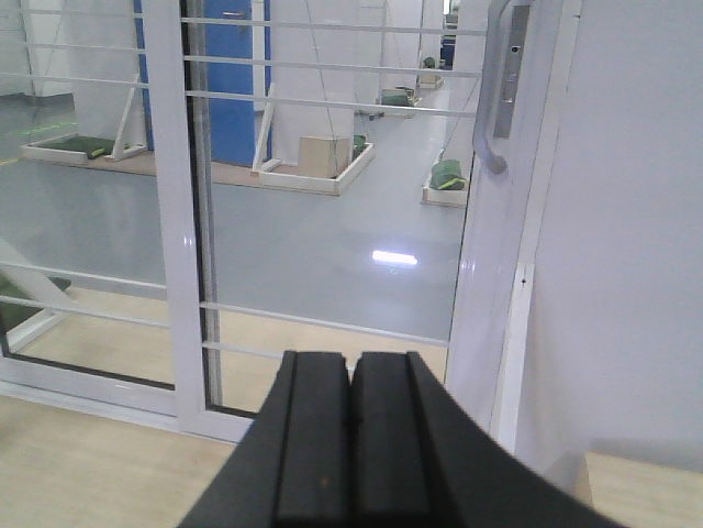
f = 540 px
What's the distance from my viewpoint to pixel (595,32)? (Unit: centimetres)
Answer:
88.3 centimetres
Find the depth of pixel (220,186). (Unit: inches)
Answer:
45.8 inches
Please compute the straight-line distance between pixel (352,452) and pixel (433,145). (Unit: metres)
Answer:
0.972 metres
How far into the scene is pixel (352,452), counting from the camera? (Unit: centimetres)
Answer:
8.4 centimetres
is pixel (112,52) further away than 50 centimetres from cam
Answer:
yes
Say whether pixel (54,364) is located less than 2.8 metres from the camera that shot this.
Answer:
yes
